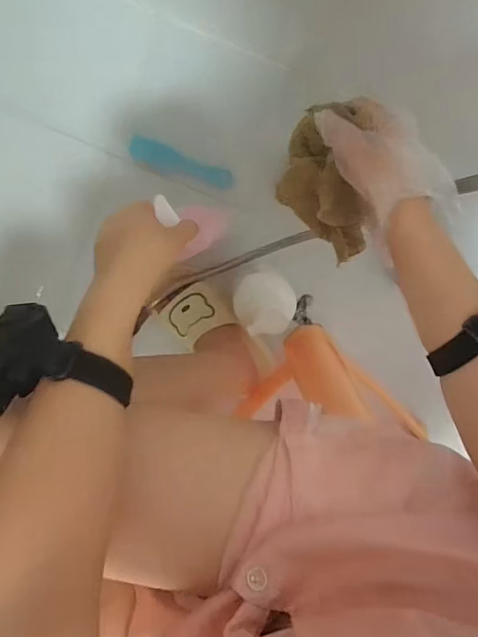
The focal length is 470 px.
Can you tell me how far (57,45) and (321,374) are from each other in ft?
2.107

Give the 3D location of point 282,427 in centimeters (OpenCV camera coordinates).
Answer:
(3.4, 8.6, 38.2)

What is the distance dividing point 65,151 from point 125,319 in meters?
0.523

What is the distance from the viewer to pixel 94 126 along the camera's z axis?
28.79 inches

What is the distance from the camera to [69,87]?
716 mm

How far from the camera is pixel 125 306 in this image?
0.350 meters

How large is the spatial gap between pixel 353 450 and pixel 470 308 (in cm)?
14.3

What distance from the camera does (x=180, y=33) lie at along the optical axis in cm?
67.7

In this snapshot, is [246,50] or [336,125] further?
[246,50]

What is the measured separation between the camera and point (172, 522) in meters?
0.342

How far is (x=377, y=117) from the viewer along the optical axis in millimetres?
395

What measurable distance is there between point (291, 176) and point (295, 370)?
0.352 meters

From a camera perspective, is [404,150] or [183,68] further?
[183,68]

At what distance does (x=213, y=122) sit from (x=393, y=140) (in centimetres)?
43.6

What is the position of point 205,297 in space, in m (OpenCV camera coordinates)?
(-0.053, -0.035, 0.740)

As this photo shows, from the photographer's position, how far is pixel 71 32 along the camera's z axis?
0.688m

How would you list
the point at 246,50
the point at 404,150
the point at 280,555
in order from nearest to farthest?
the point at 280,555
the point at 404,150
the point at 246,50

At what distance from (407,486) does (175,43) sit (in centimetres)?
66.6

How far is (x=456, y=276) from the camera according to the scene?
1.226 ft

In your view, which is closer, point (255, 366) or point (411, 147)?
point (411, 147)

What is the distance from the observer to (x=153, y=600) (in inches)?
14.77

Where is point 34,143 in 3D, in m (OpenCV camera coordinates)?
(-0.334, -0.289, 0.744)

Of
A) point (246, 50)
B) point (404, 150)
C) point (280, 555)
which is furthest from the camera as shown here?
point (246, 50)
